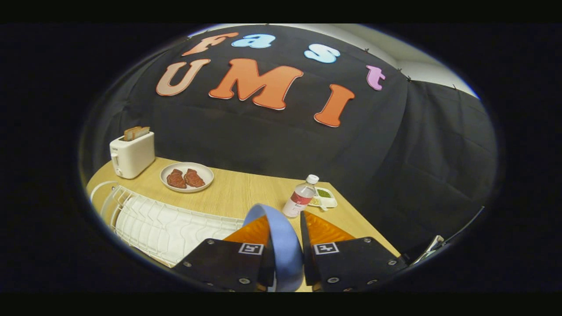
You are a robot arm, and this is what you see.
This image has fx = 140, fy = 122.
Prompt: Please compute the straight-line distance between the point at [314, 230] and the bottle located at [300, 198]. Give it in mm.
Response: 276 mm

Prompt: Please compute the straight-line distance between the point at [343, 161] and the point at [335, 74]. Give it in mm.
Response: 511 mm

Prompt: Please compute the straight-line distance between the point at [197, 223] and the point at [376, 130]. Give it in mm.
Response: 926 mm

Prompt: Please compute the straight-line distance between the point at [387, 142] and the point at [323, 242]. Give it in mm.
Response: 924 mm

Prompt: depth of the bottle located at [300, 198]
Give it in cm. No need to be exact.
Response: 37 cm

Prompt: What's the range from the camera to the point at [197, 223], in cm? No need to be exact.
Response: 27 cm

